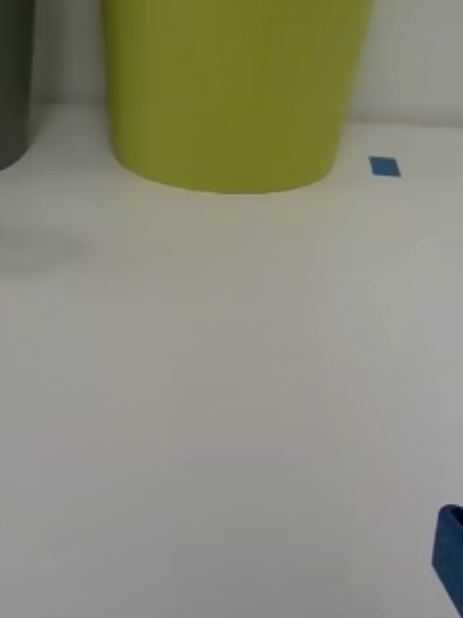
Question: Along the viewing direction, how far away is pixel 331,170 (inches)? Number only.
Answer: 22.5

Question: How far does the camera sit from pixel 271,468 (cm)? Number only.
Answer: 29.8

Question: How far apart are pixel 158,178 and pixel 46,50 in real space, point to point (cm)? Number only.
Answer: 19.1

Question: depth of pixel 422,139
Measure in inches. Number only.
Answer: 25.4

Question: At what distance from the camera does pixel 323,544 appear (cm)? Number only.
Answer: 26.8

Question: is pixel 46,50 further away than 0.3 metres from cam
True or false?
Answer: true

